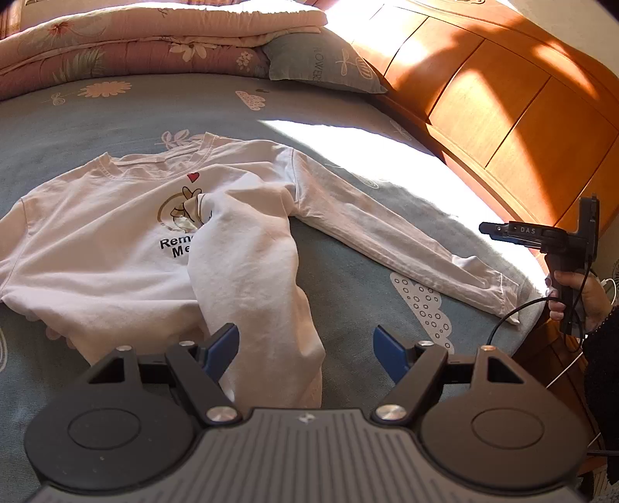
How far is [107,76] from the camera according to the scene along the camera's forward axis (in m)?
0.560

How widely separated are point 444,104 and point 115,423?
99.5 cm

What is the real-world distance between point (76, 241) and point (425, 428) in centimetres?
32.8

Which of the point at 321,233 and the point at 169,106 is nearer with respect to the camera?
the point at 321,233

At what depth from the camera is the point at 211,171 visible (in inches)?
12.94

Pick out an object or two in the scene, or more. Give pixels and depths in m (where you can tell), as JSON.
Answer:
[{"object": "wooden headboard", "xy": [522, 116], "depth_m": 0.566}, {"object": "blue bed sheet", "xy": [348, 279], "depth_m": 0.366}, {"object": "folded floral quilt", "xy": [135, 42], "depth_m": 0.548}, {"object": "grey-blue pillow", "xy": [321, 62], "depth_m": 0.758}, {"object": "white long-sleeved shirt", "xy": [96, 239], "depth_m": 0.246}, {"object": "black cable", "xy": [531, 302]}]

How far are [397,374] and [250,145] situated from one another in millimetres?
448

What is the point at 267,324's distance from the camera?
0.584 feet

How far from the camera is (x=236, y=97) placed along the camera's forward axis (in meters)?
0.643

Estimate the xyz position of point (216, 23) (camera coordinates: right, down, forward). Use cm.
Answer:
(-27.1, -70.6, 63.0)

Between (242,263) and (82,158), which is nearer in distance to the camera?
(242,263)

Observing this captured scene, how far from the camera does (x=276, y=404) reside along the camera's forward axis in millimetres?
163

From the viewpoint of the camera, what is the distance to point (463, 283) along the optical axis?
1.446 ft

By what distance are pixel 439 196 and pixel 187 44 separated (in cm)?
82.9

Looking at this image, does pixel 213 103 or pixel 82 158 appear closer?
pixel 82 158

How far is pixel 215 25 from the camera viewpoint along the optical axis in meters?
0.634

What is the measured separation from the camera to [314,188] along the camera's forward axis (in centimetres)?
45.4

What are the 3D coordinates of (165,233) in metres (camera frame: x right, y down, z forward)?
(-0.142, -0.027, 0.270)
